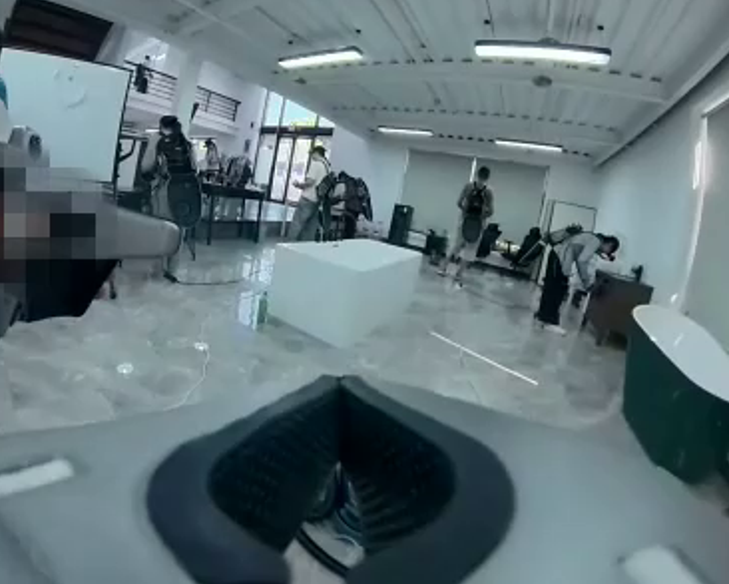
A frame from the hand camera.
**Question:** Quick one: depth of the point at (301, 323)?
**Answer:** The point at (301, 323) sits about 2222 millimeters away.

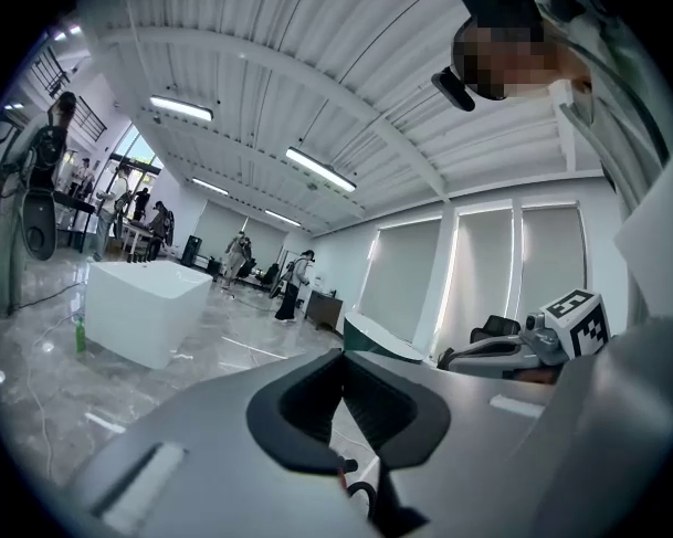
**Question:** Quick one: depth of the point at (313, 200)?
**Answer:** The point at (313, 200) sits about 4142 millimeters away.

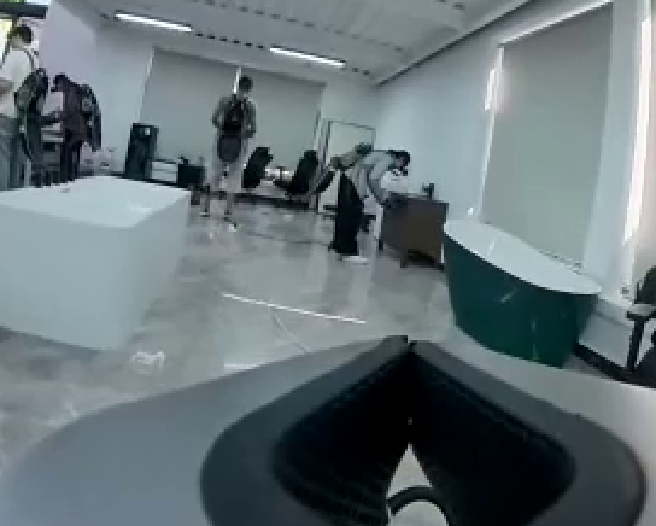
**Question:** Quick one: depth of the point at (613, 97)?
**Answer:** The point at (613, 97) sits about 1742 millimeters away.

